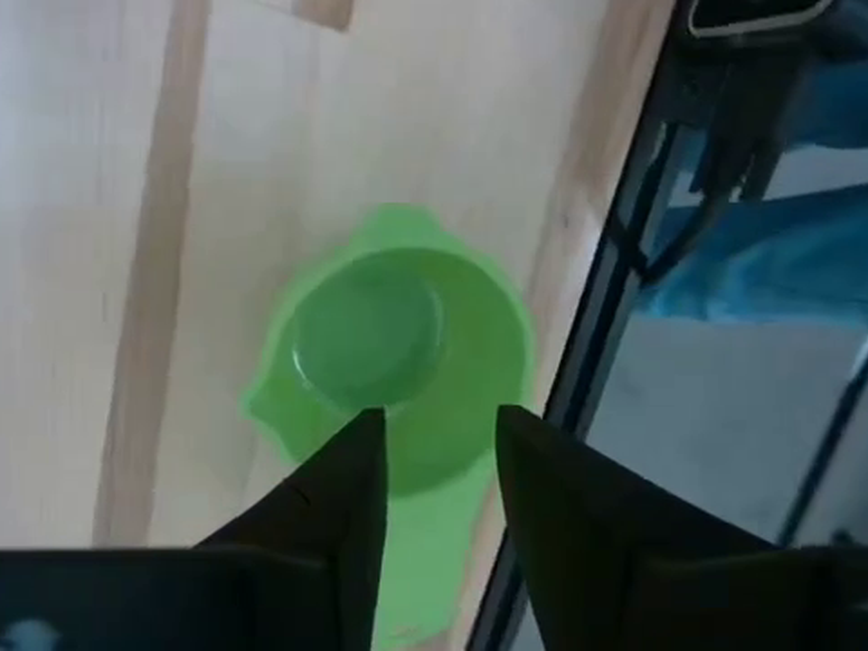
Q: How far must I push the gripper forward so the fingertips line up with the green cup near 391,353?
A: 7.6 cm
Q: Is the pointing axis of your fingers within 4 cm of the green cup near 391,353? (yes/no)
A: Yes
